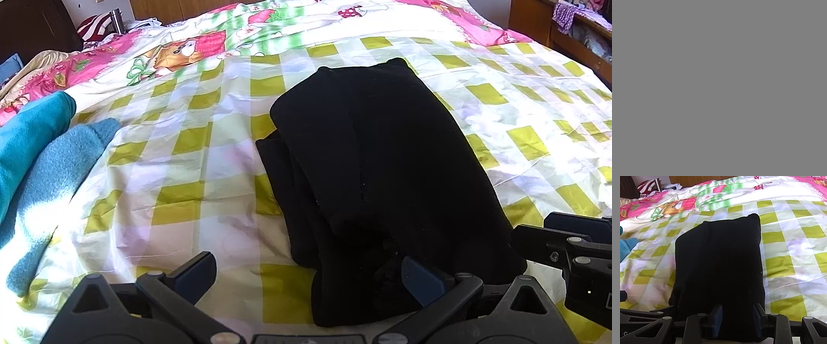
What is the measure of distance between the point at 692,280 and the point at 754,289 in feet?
0.300

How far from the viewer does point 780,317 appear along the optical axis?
85 mm

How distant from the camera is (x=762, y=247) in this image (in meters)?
0.347

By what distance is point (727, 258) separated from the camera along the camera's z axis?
0.828 feet

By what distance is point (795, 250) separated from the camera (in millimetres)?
311

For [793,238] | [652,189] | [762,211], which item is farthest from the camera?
[652,189]

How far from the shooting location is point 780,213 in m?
0.451

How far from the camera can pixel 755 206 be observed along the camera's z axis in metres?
0.528

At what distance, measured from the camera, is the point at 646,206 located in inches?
40.77

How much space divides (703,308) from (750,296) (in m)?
0.065

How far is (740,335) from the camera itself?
0.185 meters

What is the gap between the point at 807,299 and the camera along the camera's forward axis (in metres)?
0.210

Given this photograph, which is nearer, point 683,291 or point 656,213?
point 683,291

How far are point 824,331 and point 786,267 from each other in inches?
8.98

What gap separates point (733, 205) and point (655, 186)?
1.363 meters

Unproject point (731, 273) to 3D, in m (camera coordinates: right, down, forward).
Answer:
(0.011, 0.019, 0.233)

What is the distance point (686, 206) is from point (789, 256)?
1.835 ft

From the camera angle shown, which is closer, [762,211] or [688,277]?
[688,277]

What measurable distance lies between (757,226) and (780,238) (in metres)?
0.074

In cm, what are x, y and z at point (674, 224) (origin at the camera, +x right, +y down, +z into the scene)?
(-19.3, -14.2, 58.9)

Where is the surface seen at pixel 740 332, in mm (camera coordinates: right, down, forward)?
(20, 92, 185)

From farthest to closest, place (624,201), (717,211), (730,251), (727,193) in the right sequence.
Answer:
(624,201) > (727,193) > (717,211) > (730,251)
